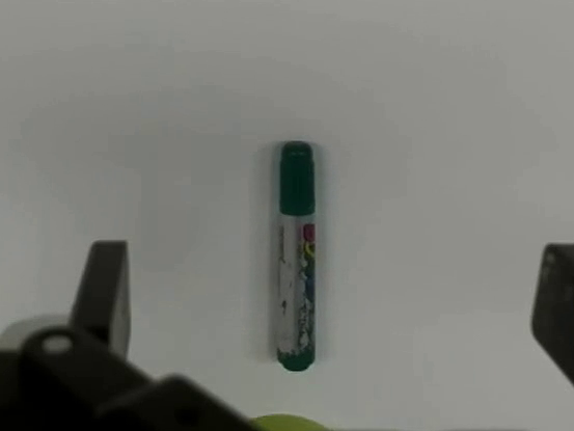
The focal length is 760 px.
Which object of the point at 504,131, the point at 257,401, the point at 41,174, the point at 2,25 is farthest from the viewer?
the point at 257,401

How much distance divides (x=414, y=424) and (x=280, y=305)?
116 mm

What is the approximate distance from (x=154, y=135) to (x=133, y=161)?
17 mm

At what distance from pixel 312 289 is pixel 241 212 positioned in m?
0.052

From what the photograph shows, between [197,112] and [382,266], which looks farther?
[382,266]

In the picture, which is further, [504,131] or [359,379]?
[359,379]

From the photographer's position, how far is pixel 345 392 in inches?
16.86

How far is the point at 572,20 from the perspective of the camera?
0.371 m

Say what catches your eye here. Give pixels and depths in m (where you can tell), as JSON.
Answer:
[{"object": "marker", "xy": [295, 271], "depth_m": 0.378}, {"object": "cup", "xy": [288, 428]}]

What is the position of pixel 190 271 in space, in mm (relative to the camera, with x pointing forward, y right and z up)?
(389, -50, -29)

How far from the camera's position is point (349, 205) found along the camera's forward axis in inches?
15.25

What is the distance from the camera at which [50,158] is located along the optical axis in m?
0.356

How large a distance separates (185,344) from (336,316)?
0.081 meters

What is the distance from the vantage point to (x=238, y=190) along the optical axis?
0.376 m

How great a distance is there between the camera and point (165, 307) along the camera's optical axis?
15.53 inches

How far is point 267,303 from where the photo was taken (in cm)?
40.2

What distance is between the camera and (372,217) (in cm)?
39.2

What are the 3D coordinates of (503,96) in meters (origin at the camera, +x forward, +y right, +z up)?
(0.379, 0.103, 0.058)
